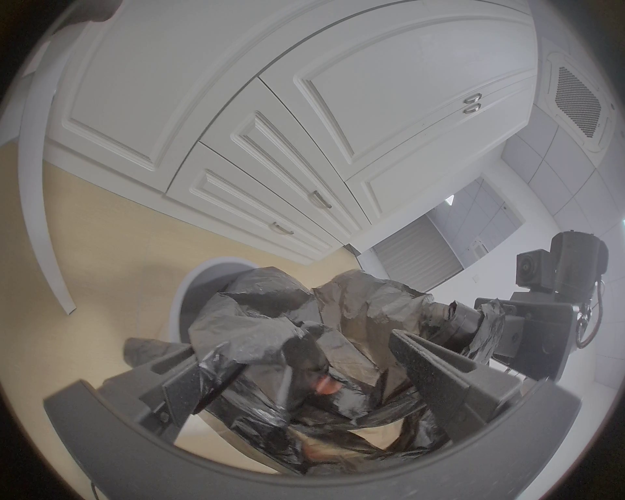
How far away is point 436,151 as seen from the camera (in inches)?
20.30

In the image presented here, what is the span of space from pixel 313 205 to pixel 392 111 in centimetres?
38.8

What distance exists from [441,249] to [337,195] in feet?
18.370

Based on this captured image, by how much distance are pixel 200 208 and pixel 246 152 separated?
0.218m

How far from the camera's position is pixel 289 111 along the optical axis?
0.306 meters

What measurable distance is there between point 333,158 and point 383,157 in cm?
18.4

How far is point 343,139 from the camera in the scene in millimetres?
404

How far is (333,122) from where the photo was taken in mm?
356

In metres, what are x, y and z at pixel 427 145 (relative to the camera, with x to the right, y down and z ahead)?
(0.424, -0.385, 0.485)

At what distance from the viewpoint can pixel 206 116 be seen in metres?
0.252

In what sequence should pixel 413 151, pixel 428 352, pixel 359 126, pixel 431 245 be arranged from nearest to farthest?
pixel 428 352 < pixel 359 126 < pixel 413 151 < pixel 431 245

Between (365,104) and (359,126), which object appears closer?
(365,104)

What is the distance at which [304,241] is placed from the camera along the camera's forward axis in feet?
2.526

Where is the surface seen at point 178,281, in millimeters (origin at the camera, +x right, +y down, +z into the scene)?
(-344, 78, 360)

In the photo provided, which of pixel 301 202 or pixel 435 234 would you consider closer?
pixel 301 202

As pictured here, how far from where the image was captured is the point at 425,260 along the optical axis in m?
4.502

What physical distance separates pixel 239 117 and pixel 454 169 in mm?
944

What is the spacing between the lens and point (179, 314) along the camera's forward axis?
145 millimetres

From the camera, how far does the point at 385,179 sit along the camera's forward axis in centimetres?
58.8

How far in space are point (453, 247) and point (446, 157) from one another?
562.7 centimetres

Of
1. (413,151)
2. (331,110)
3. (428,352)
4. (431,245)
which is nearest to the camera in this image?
(428,352)

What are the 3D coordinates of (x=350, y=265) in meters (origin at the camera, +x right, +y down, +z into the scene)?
(0.468, 0.180, 2.020)

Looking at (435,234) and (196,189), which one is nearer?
(196,189)
